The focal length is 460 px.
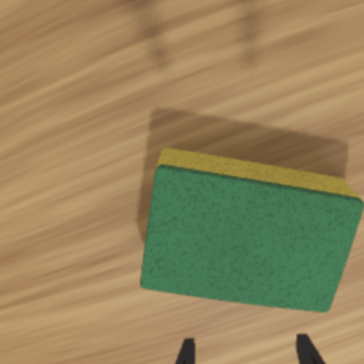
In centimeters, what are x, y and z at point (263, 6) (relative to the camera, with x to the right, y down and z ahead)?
(4.5, -9.9, 24.0)

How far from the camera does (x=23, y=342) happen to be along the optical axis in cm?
32.4

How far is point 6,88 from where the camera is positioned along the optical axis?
261 millimetres

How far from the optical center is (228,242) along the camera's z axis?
24.4 cm

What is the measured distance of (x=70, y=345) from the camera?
0.322 meters

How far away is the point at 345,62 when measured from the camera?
24.8 centimetres

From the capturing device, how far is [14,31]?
0.820ft

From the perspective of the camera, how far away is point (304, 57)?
0.249 metres

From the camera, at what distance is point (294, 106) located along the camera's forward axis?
0.258 meters

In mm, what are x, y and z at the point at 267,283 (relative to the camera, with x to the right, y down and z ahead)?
(48, 58, 251)

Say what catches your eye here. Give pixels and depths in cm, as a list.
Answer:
- sponge (247, 232): 24.1 cm
